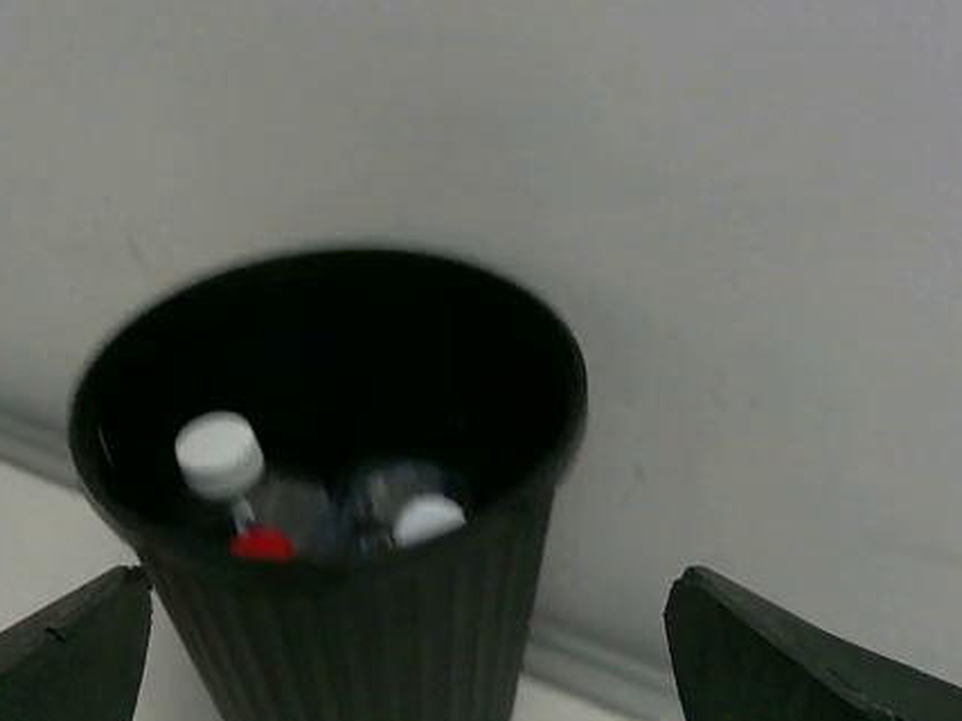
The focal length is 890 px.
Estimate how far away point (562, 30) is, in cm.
41.1
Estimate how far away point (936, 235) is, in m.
0.386
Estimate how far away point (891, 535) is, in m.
0.487
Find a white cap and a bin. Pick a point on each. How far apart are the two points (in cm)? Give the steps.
White cap: at (219, 454), depth ≈ 42.6 cm
Bin: at (359, 679), depth ≈ 39.6 cm
Difference across the image ≈ 12.2 cm
Depth difference = 42.6 - 39.6 = 3.0 cm
Total distance = sqrt(difference across the image^2 + depth difference^2) = sqrt(12.2^2 + 3.0^2) = 12.6 cm
